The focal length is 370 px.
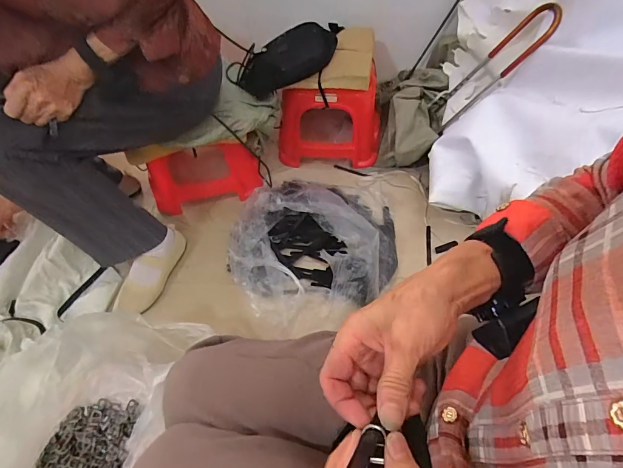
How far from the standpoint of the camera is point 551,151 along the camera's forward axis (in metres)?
0.837

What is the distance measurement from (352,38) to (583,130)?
62.1 cm

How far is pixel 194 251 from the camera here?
1.025m

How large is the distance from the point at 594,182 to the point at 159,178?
1001 millimetres

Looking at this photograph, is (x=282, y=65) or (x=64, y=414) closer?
(x=64, y=414)

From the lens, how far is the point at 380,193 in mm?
1072

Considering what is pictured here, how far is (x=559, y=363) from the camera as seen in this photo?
19.8cm

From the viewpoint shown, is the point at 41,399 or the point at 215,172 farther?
the point at 215,172

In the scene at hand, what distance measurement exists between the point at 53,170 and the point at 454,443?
2.509 feet

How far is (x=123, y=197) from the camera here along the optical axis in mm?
805

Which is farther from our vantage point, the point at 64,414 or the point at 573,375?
the point at 64,414

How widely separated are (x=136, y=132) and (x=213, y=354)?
567 mm

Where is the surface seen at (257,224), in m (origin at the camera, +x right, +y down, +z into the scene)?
(-0.137, -0.024, 0.944)

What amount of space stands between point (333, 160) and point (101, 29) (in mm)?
718

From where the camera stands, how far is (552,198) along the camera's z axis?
0.331 metres

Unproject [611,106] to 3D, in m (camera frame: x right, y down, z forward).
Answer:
(0.636, -0.271, 0.783)

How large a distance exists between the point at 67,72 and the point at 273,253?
1.845ft

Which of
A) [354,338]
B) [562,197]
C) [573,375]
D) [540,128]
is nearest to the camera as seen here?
[573,375]

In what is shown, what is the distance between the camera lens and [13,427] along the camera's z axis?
524mm

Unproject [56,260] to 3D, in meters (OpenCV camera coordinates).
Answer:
(-0.623, 0.065, 0.904)

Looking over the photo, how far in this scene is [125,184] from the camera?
1.114m

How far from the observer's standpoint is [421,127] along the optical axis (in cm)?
111.6

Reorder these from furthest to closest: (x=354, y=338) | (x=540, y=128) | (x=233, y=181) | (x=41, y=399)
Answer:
(x=233, y=181)
(x=540, y=128)
(x=41, y=399)
(x=354, y=338)
